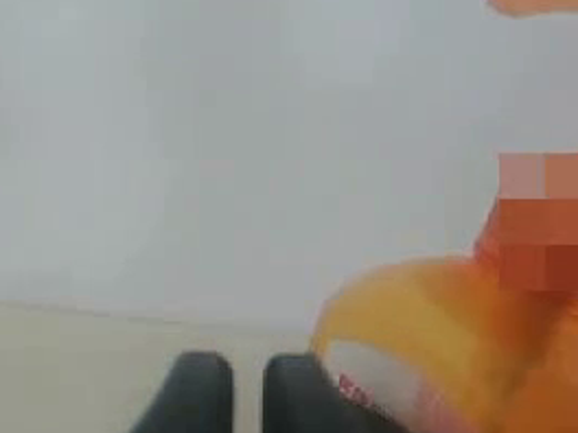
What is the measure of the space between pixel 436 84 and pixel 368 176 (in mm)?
69

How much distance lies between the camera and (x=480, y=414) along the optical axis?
0.245 meters

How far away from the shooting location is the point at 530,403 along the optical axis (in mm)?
246

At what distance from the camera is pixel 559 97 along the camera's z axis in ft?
2.189

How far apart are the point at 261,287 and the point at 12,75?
0.202 m

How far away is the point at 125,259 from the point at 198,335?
2.55 inches

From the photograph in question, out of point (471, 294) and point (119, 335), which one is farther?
point (119, 335)

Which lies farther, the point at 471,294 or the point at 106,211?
the point at 106,211

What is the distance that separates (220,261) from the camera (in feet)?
2.152

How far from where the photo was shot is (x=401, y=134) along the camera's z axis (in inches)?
25.61

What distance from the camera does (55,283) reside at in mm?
636

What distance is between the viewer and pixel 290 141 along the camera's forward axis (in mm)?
634

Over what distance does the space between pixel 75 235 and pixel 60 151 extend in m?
0.053

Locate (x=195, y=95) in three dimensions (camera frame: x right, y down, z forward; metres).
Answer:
(-0.053, -0.069, 0.608)

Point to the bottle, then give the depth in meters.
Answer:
(511, 364), 0.251 meters

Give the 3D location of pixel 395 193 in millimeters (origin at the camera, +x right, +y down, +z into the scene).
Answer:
(66, -14, 667)

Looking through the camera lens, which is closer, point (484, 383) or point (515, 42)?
point (484, 383)

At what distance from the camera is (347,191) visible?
2.157 feet
